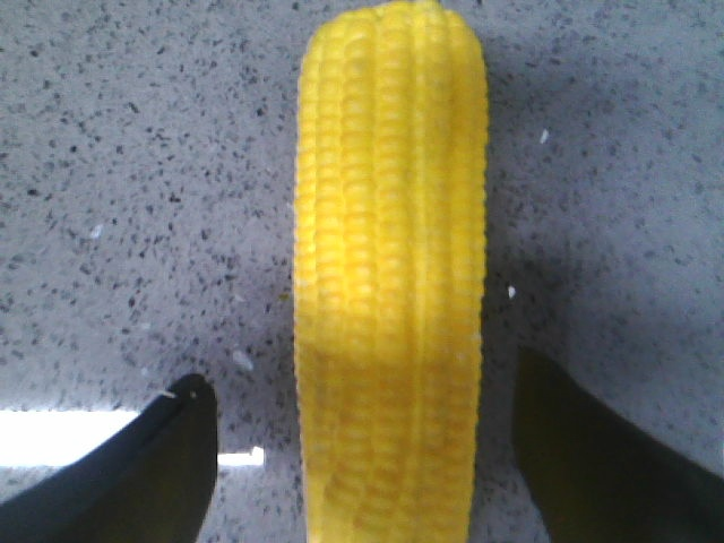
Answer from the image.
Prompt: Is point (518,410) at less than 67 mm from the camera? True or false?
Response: False

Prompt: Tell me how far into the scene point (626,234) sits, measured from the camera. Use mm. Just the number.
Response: 184

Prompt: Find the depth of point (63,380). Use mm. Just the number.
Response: 164

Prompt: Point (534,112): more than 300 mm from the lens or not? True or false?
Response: False

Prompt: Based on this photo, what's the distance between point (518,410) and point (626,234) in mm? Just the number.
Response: 95

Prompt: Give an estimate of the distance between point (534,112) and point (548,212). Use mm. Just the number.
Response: 33

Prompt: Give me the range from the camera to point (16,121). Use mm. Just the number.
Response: 167

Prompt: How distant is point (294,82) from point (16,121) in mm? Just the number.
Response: 83

